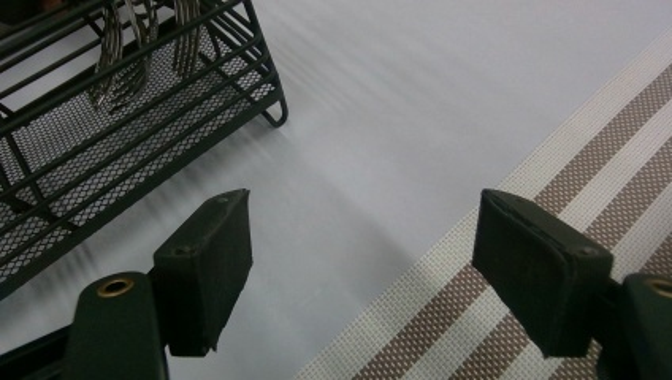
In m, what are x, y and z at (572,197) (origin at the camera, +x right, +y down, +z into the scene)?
(0.103, 0.003, 0.148)

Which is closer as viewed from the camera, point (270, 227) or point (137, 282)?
point (137, 282)

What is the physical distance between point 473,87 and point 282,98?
0.098 meters

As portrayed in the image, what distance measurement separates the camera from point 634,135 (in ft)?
0.522

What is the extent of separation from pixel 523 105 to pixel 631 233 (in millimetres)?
73

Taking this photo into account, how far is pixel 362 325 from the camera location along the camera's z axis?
133 millimetres

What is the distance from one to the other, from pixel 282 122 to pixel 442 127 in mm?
80

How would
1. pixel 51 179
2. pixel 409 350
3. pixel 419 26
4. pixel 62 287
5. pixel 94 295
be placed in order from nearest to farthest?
1. pixel 94 295
2. pixel 409 350
3. pixel 62 287
4. pixel 51 179
5. pixel 419 26

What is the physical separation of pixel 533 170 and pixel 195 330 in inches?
5.94

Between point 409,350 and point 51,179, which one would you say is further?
point 51,179

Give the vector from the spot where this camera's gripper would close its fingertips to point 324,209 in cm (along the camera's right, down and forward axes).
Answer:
(-1.4, 0.3, 4.3)

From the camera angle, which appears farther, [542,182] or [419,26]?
[419,26]

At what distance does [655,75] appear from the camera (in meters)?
0.173

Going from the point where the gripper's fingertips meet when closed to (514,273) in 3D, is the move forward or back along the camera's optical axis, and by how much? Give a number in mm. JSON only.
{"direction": "back", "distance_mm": 32}

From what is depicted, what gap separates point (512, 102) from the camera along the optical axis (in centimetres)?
17.3

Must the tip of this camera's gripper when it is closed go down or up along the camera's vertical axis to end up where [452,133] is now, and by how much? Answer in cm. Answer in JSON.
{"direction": "up", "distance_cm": 3.4}

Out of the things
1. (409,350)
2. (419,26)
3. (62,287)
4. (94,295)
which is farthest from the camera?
(419,26)

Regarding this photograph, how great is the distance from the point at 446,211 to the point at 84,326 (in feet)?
0.429

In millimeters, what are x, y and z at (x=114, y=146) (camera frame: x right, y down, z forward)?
(-118, -23, 183)

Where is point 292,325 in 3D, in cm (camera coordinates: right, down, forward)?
(-1.7, 5.3, 13.5)

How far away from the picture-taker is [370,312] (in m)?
0.134

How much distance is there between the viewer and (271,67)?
0.478 feet

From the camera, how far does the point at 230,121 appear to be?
0.142 meters

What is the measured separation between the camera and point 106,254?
0.508 ft

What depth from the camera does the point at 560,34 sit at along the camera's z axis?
191 mm

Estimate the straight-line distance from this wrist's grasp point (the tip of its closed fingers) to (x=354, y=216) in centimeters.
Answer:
4.1

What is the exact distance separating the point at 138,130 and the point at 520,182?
19.3 centimetres
